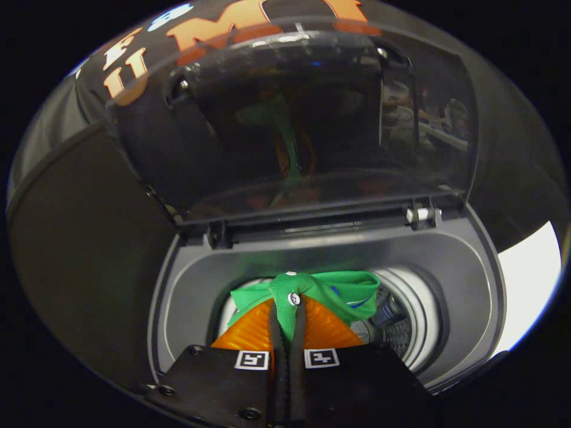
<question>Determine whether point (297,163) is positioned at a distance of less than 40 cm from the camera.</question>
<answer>yes</answer>
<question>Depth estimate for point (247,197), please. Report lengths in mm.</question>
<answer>approx. 211 mm</answer>
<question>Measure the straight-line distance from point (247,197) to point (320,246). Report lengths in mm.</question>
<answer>approx. 99 mm</answer>
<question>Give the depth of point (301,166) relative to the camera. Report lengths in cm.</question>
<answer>approx. 18.5 cm</answer>
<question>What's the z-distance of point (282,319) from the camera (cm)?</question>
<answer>approx. 10.2 cm</answer>
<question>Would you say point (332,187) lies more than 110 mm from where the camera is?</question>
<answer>yes</answer>
